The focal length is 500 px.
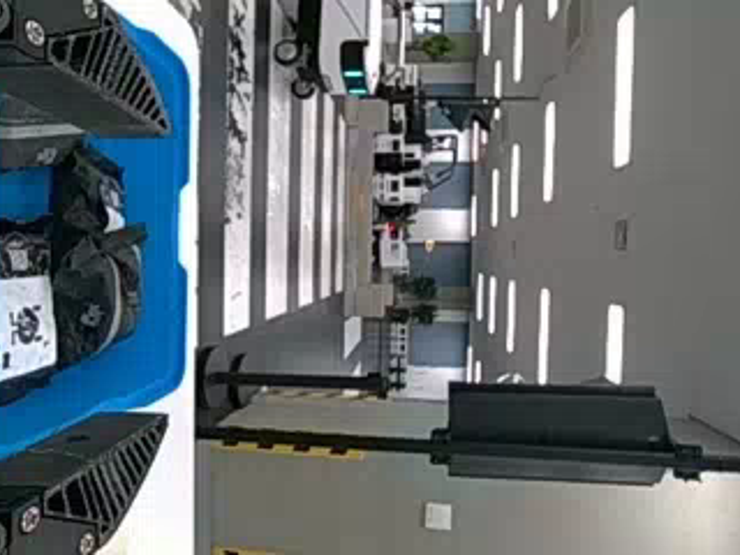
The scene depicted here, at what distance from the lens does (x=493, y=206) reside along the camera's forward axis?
8270mm

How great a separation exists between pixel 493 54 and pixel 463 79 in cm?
82.7

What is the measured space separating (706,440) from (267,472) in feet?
7.594

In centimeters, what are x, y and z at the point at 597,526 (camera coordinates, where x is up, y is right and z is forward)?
(-116.1, 105.9, 236.2)

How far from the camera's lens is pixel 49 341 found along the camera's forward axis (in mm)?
349

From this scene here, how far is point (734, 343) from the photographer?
2748 mm

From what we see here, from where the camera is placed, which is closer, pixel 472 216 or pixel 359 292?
pixel 359 292

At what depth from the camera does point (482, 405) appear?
69.18 inches

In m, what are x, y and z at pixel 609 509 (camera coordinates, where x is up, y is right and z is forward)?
(-1.082, 1.109, 2.357)

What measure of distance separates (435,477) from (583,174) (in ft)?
12.551

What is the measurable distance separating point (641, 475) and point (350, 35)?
3057 mm

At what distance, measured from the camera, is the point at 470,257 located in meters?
8.934

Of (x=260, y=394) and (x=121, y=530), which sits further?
(x=260, y=394)

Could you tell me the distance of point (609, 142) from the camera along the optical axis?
14.873ft

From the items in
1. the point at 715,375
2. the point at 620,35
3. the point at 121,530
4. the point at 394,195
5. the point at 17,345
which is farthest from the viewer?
the point at 394,195

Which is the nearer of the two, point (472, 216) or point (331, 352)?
point (331, 352)

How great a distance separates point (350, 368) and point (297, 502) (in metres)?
4.939

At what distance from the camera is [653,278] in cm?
367.5

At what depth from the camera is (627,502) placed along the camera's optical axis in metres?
2.348

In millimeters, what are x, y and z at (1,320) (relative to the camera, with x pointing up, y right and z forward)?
(-28, -237, 309)

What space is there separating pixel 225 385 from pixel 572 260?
401.7 centimetres

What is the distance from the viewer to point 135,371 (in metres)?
0.455

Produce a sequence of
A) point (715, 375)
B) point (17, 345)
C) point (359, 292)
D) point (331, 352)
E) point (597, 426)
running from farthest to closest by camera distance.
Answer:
point (359, 292) → point (331, 352) → point (715, 375) → point (597, 426) → point (17, 345)
